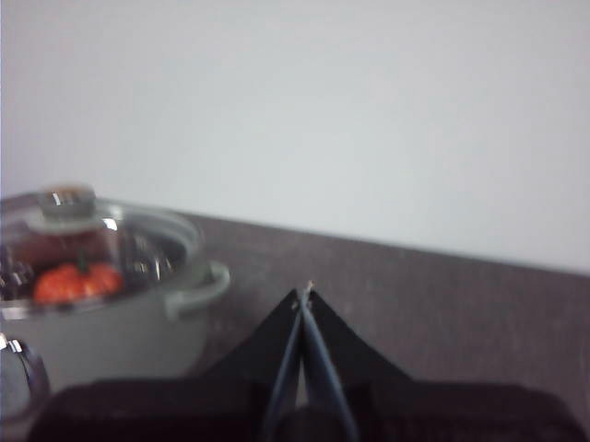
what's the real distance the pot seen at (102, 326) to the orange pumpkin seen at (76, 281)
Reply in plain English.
I get 9.9 cm.
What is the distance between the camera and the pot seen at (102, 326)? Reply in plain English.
Roughly 31.4 cm from the viewpoint.
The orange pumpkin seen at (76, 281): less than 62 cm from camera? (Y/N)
Y.
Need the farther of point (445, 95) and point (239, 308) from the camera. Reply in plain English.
Point (445, 95) lies farther out.
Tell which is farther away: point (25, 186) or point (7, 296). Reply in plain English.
The farther one is point (25, 186).
